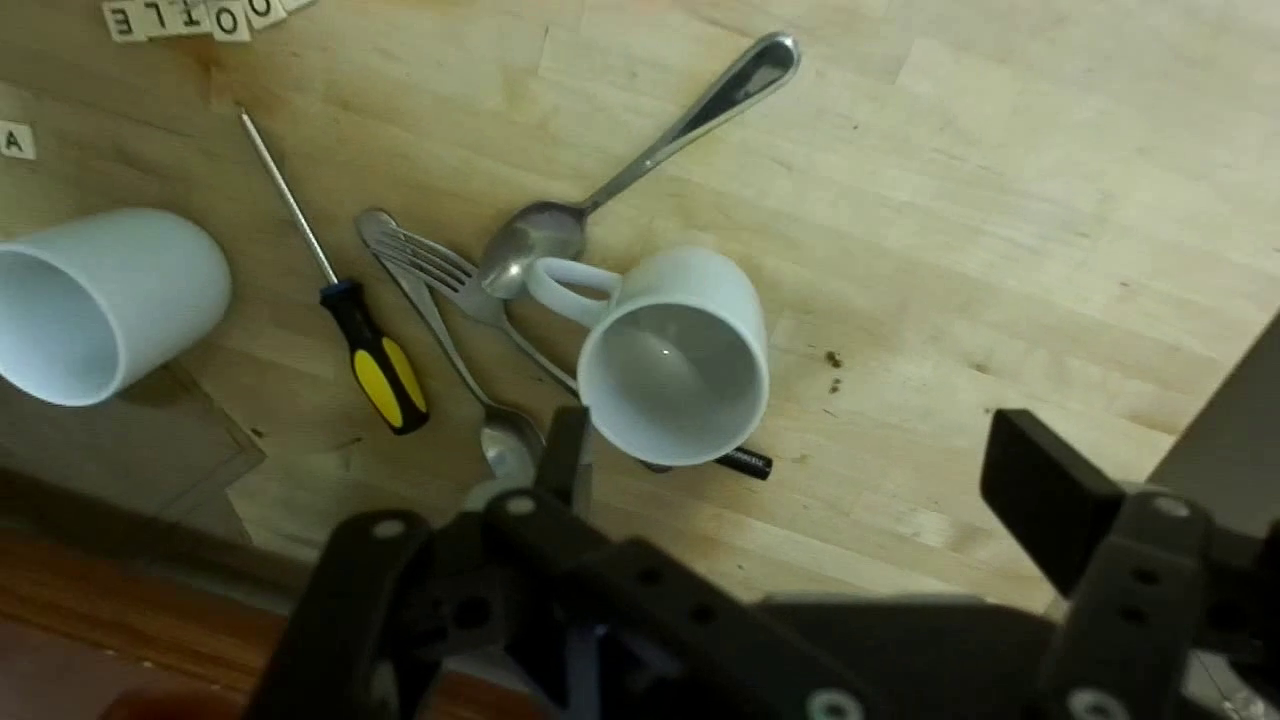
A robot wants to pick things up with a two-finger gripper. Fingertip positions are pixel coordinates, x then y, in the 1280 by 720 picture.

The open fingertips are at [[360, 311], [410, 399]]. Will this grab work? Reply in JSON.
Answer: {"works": false, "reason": "too_narrow"}

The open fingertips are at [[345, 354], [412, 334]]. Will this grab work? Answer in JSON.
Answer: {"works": true}

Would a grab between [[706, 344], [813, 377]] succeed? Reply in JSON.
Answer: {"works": true}

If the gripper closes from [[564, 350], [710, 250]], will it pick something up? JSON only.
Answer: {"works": true}

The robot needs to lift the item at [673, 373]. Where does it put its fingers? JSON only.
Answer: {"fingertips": [[574, 338], [768, 302]]}

